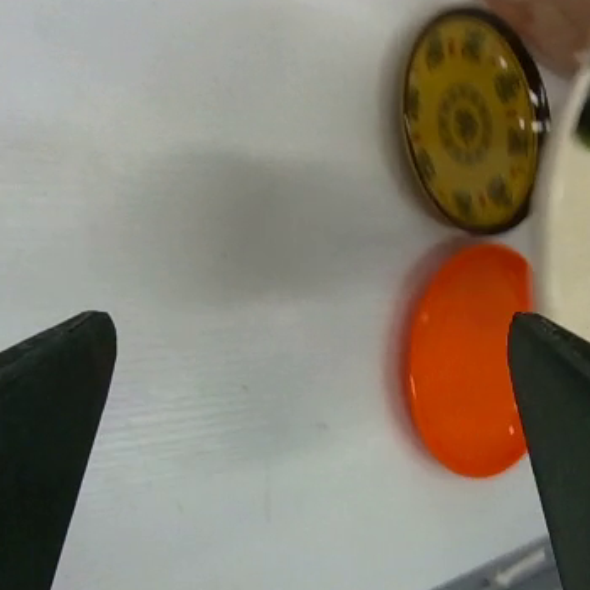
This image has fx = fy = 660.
> Locate a brown-gold plate and estimate the distance from the camera (centimetres).
(471,118), 44 cm
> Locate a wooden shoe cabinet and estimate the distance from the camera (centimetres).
Not in this picture.
> Where in the image can you see an orange plate?
(466,381)
